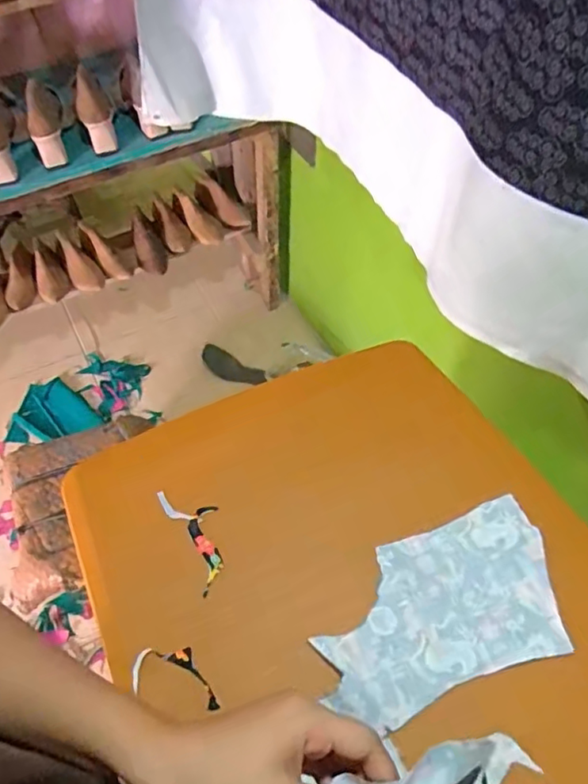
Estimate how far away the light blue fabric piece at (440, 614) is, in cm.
55.3
